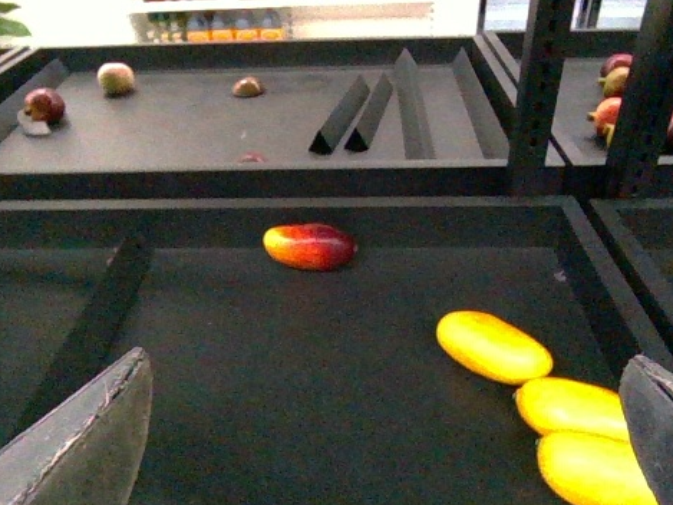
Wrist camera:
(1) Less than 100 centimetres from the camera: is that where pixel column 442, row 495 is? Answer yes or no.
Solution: yes
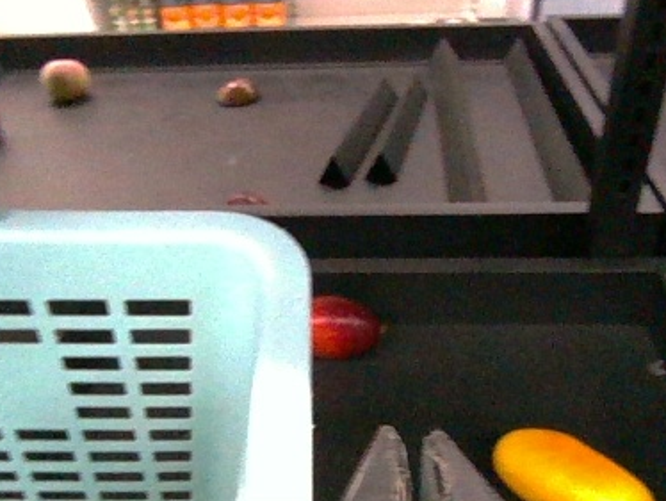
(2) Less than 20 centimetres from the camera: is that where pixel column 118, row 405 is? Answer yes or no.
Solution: no
